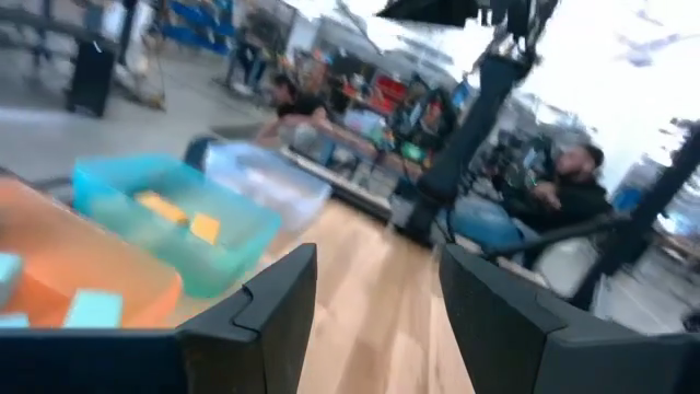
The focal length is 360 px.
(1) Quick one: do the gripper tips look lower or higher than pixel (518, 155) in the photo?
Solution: The gripper tips are lower in the photo.
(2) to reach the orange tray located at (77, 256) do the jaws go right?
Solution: nope
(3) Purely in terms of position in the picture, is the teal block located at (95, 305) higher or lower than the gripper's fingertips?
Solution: The teal block located at (95, 305) is lower in the picture.
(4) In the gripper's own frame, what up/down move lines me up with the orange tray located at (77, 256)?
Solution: The up/down move of the end effector in its own frame that lines it up with the orange tray located at (77, 256) is 8.1 cm down.
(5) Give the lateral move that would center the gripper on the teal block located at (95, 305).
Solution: With respect to the gripper tips, the lateral displacement of the teal block located at (95, 305) is 19.1 cm to the left.
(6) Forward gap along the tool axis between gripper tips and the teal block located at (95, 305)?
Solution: The gripper's remaining advance to be level with the teal block located at (95, 305) is 10.9 cm.
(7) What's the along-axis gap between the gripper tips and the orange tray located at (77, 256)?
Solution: Along where the gripper points, the separation between its tips and the orange tray located at (77, 256) is 14.8 cm.
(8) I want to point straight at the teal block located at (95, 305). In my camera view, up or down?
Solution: As shown by the wrist cam, the gripper reaches the teal block located at (95, 305) in aim by moving down.
